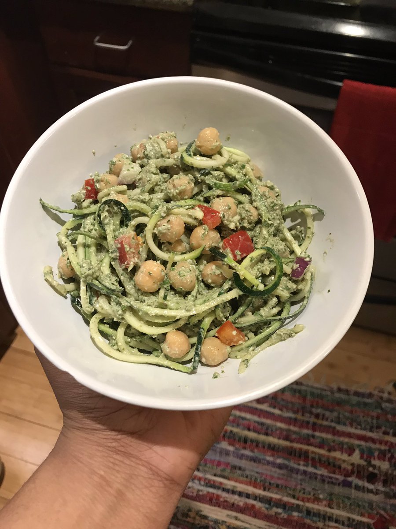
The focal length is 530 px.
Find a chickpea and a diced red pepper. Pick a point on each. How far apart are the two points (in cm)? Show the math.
Chickpea: pixel (150, 276), depth ~ 19.9 cm
Diced red pepper: pixel (127, 249), depth ~ 20.3 cm
Difference in the image plane ~ 1.4 cm
Depth difference = 20.3 - 19.9 = 0.4 cm
Straight-line distance = sqrt(difference in the image plane**2 + depth difference**2) = sqrt(1.4**2 + 0.4**2) = 1.5 cm
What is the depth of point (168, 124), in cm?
22.9
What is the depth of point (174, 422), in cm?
22.2
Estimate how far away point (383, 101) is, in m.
0.259
